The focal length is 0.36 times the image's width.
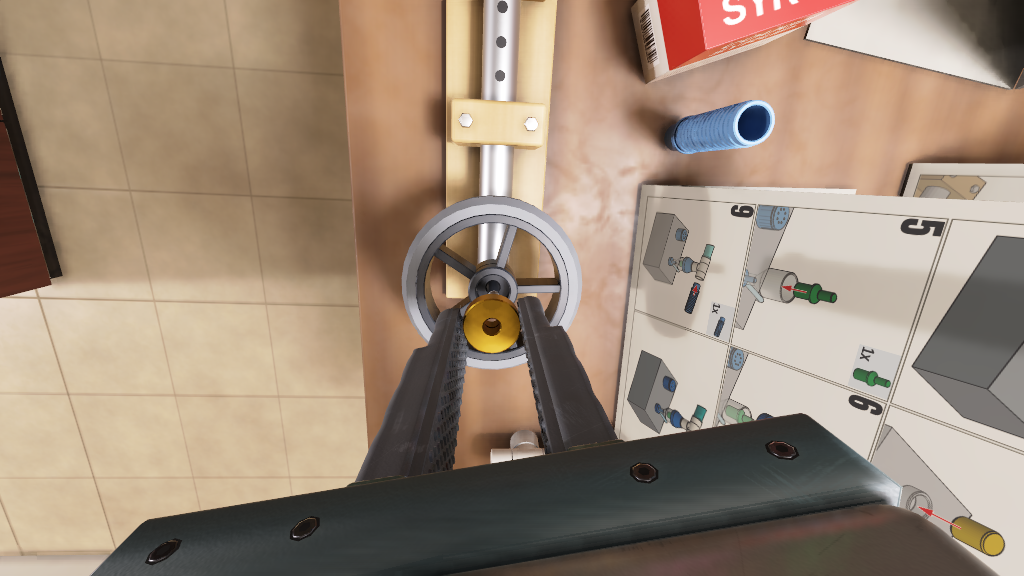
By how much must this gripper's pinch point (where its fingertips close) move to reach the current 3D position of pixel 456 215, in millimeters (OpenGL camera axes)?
(-25, 65, -42)

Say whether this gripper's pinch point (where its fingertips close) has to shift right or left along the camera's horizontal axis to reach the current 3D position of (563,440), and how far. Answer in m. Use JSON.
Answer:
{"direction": "right", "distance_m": 0.023}

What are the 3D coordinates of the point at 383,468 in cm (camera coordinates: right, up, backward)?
(-3.1, -4.3, -9.3)

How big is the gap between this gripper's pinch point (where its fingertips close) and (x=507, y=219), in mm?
78

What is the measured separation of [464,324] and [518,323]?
2.7 centimetres

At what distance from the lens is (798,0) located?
22.0 cm

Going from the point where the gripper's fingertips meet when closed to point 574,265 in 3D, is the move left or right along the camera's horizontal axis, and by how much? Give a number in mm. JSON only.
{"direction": "right", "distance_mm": 52}

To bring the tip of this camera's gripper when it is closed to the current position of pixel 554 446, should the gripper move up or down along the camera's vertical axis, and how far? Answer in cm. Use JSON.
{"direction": "down", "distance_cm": 1.9}

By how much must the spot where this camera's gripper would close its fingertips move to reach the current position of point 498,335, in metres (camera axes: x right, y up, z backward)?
(0.003, -0.005, 0.006)

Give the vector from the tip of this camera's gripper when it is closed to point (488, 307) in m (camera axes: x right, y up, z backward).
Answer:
(-0.001, 0.009, 0.011)

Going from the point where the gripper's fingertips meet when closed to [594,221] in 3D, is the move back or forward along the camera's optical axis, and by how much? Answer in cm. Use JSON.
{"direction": "forward", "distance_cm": 13.5}

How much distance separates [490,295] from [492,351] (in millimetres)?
29

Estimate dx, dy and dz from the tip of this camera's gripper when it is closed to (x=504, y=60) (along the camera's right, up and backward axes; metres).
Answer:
(0.005, 0.171, -0.054)

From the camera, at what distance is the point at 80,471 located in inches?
53.47

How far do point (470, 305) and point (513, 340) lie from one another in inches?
1.13

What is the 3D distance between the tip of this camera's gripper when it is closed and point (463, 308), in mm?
68

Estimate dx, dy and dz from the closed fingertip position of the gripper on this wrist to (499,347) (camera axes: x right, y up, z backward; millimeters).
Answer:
(4, -12, 4)

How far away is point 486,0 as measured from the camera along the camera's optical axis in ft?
0.84

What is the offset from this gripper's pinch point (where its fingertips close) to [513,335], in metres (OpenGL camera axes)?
(0.011, -0.006, 0.006)

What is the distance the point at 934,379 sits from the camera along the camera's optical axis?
19.8cm
